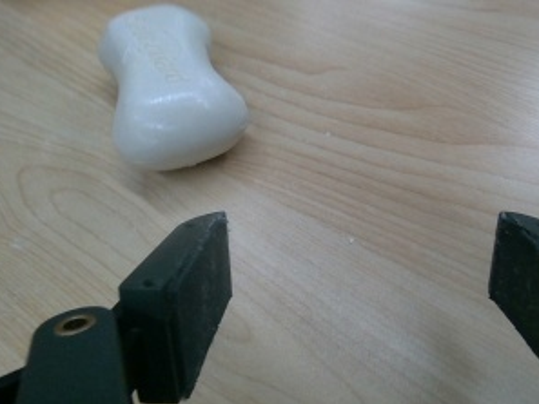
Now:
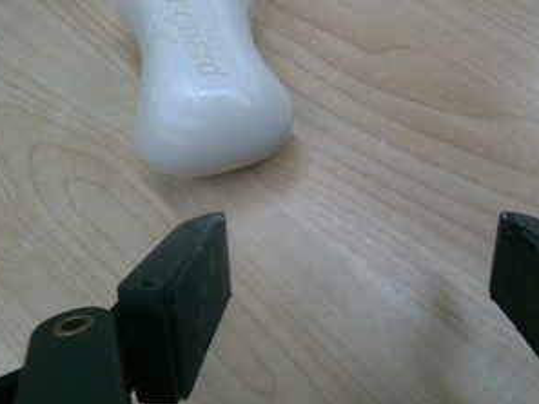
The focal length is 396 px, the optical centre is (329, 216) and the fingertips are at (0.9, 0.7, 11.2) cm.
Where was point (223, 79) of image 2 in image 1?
[186, 84]
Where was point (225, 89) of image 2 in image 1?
[189, 91]
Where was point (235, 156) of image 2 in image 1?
[200, 145]
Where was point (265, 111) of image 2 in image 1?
[223, 106]
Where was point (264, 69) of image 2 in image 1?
[219, 78]
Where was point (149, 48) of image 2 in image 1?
[125, 71]
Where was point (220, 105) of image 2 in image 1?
[185, 102]
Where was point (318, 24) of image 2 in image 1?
[266, 59]
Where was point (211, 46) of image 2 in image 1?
[175, 63]
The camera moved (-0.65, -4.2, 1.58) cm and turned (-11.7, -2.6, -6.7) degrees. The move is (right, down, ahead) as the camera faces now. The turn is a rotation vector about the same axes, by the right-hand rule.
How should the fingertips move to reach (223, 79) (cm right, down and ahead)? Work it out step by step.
In image 1: (186, 84)
Lens distortion: small
Corrected for the turn = (186, 84) rotated by (11.7, 2.6, 6.7) degrees = (215, -28)
Disparity in y = -28 - 79 = -107 px
Pixels from centre = -28 - 216 = -244 px
Depth = (focal length * move down - pixels from centre * move ahead) / disparity = (396 * (-4.2) - (-244) * 1.58) / (-107) = (-1663.2 - (-385.52)) / (-107) = -1277.68 / (-107) = 11.9 cm
Right of the camera = (x - centre x) * depth / focal length = (223 - 329) * 11.9 / 396 = -3.2 cm
Down from the camera = (y - centre y) * depth / focal length = (79 - 216) * 11.9 / 396 = -4.1 cm
From the fingertips = (right, down, depth) - fingertips = (-3.2, -4.1, 11.9) - (0.9, 0.7, 11.2) = (-4.1, -4.8, 0.7) cm
Between the fingers? no
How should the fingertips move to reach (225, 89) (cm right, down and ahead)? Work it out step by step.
In image 1: (189, 91)
Lens distortion: small
Corrected for the turn = (189, 91) rotated by (11.7, 2.6, 6.7) degrees = (218, -19)
Disparity in y = -19 - 89 = -108 px
Pixels from centre = -19 - 216 = -235 px
Depth = (focal length * move down - pixels from centre * move ahead) / disparity = (396 * (-4.2) - (-235) * 1.58) / (-108) = (-1663.2 - (-371.3)) / (-108) = -1291.9 / (-108) = 12.0 cm
Right of the camera = (x - centre x) * depth / focal length = (225 - 329) * 12.0 / 396 = -3.2 cm
Down from the camera = (y - centre y) * depth / focal length = (89 - 216) * 12.0 / 396 = -3.8 cm
From the fingertips = (right, down, depth) - fingertips = (-3.2, -3.8, 12.0) - (0.9, 0.7, 11.2) = (-4.1, -4.5, 0.8) cm
Between the fingers? no
